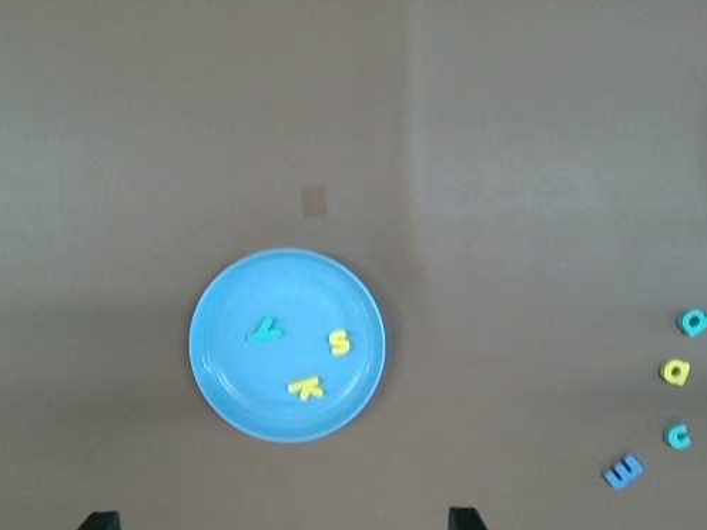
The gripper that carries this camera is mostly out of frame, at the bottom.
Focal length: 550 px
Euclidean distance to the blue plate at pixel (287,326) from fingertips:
16.2 inches.
